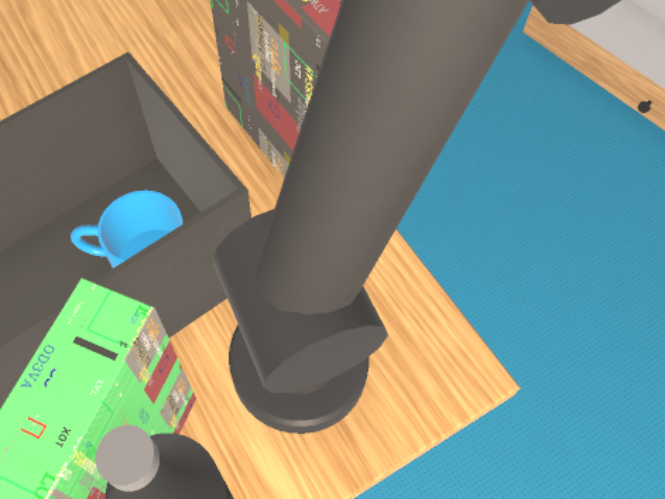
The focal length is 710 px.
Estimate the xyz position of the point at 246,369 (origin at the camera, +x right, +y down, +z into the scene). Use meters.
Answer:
(-0.080, 0.111, 0.657)

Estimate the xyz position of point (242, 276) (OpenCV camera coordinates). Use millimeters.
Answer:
(-67, 20, 523)

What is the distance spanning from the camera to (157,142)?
75.0cm

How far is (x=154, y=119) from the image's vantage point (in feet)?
2.296

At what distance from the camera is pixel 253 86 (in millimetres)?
720

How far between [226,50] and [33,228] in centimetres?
28.6

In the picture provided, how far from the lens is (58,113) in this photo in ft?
2.123

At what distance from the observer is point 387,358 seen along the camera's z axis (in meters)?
0.705

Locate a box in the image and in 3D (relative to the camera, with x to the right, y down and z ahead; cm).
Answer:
(71, 410), at (-16.7, 10.3, 44.4)

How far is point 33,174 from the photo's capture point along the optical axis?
0.684 meters

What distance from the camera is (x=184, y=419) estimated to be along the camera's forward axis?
659 millimetres

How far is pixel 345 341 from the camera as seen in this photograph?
0.510 meters
